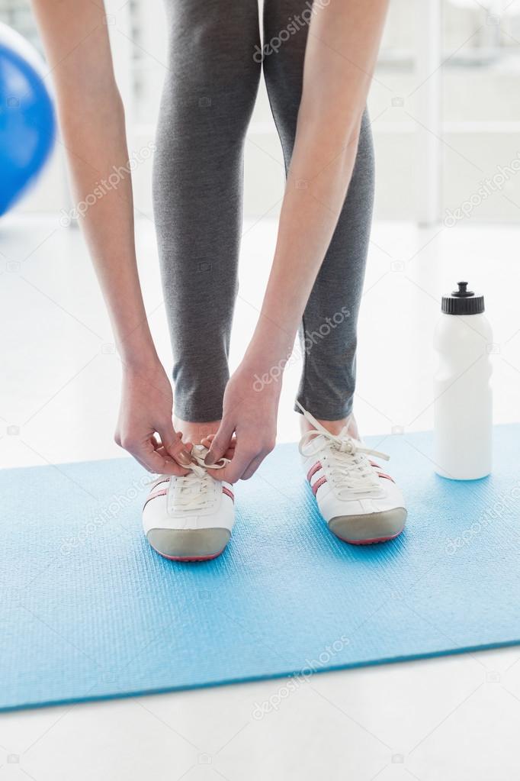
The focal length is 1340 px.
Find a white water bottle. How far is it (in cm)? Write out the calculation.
Pixel: (463, 388)
Edges: (463, 282), (463, 479)
Span in the image = 479 - 282 = 197 px
True span ~ 22.7 cm
Depth = focal length * true span / span in the image = 1340 * 22.7 / 197 = 154.4 cm
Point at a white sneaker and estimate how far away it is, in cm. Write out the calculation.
Pixel: (351, 487)
Edges: (299, 405), (389, 539)
Span in the image = sqrt((389 - 299)**2 + (539 - 405)**2) = 161 px
True span ~ 17.3 cm
Depth = focal length * true span / span in the image = 1340 * 17.3 / 161 = 144.0 cm
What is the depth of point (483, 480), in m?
1.55
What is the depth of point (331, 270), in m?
1.47
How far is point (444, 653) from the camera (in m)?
1.21
